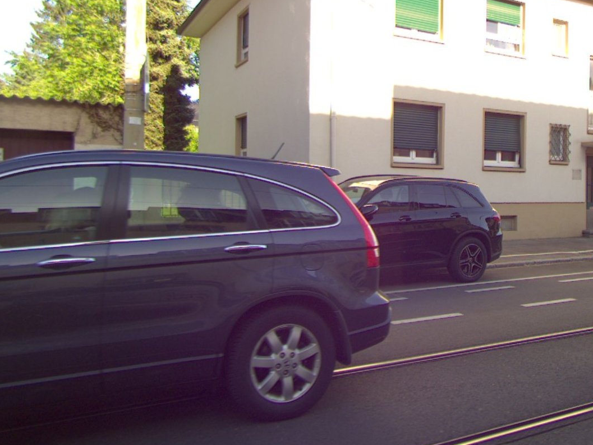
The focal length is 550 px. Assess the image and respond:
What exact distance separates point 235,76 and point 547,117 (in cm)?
897

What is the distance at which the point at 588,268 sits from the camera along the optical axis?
9572 mm

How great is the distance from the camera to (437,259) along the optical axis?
8691mm

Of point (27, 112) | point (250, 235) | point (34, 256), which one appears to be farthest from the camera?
point (27, 112)

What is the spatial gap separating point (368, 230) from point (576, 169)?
1317 centimetres

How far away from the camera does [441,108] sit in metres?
12.7

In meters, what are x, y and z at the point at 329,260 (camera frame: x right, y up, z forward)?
(0.23, -0.24, 3.79)

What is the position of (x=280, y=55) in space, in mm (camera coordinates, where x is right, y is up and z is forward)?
(-355, 3711, 12759)

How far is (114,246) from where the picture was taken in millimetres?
3248

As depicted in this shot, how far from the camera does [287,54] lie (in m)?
12.3

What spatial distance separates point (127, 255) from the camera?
10.5 feet

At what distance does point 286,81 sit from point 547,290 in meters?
7.42

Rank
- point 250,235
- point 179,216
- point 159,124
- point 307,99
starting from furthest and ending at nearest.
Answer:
point 159,124 > point 307,99 > point 179,216 > point 250,235

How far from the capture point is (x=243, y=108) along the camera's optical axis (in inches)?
609

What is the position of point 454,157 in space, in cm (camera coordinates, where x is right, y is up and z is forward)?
(386, 151, 1305)

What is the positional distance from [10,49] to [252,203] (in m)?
22.9

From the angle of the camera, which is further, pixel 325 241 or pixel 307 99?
pixel 307 99

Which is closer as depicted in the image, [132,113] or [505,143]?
[132,113]

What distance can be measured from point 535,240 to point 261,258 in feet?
37.1

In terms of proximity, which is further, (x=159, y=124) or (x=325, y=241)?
(x=159, y=124)

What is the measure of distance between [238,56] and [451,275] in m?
9.65

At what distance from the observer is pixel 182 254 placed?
3.39 metres

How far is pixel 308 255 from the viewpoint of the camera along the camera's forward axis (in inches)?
146
